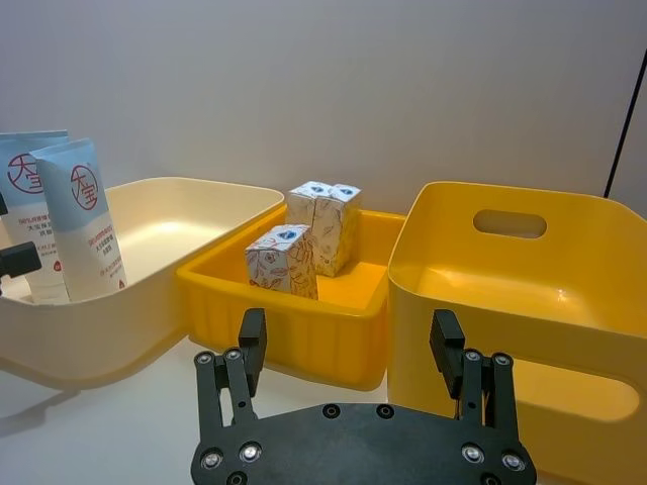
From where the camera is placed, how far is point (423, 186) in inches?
19.57

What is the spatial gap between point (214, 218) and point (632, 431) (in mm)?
543

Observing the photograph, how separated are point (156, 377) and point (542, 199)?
43.5 centimetres

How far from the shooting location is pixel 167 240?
1.931ft

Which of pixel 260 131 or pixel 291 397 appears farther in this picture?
pixel 260 131

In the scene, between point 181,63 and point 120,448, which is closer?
point 120,448

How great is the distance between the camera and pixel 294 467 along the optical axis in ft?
0.344

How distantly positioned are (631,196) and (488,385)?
39.9 cm

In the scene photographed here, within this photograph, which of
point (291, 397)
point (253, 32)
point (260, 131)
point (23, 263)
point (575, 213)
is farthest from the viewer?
point (260, 131)

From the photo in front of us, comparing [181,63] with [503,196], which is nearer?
[503,196]

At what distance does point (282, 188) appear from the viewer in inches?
22.46

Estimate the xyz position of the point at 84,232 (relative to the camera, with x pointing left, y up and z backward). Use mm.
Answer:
(198, 8, -325)

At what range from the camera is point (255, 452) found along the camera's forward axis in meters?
0.110

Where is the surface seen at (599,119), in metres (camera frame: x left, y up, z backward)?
(-0.285, 0.127, -0.407)

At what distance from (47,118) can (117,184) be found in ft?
0.567

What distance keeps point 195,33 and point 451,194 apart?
1.311ft

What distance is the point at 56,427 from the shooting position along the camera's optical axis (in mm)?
275

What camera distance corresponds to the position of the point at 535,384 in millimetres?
329

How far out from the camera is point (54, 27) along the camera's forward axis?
0.609 meters

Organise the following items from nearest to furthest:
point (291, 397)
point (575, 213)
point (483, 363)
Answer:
1. point (483, 363)
2. point (291, 397)
3. point (575, 213)

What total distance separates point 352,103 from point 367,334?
0.312 m

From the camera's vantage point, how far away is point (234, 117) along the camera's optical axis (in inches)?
21.93

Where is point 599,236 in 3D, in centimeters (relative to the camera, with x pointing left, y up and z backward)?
(-29.6, 0.6, -42.4)
